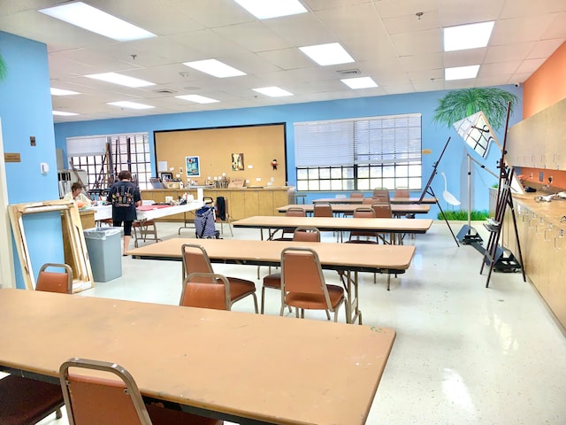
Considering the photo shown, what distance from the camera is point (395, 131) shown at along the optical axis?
33.8 ft

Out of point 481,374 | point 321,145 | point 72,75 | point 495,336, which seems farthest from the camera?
point 321,145

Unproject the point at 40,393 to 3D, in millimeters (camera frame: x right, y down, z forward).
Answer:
(-1193, 889, 2021)

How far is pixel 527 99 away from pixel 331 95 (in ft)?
13.9

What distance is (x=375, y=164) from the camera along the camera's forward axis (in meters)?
10.7

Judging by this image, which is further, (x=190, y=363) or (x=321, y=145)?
(x=321, y=145)

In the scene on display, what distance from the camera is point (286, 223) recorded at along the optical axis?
17.1 ft

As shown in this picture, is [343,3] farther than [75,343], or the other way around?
[343,3]

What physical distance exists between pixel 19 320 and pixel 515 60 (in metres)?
7.86

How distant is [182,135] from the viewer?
12.2 metres

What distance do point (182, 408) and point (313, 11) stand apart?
430 cm

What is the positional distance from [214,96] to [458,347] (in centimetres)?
790

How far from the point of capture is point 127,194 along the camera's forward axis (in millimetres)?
7102

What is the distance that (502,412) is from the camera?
2.41m

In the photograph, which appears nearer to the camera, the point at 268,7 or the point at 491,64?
the point at 268,7

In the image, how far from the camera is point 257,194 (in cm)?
1085

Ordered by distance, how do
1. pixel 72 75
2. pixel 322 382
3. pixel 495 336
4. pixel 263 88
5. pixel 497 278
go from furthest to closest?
1. pixel 263 88
2. pixel 72 75
3. pixel 497 278
4. pixel 495 336
5. pixel 322 382

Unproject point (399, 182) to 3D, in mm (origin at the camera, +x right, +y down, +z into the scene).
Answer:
(2976, -758, 10523)

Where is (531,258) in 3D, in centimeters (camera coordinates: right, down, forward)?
(290, 53, 481)

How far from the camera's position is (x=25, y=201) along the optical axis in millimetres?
4918

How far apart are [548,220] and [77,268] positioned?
5.46 meters

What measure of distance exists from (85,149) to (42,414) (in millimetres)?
12968

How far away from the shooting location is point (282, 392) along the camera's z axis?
1.32 meters
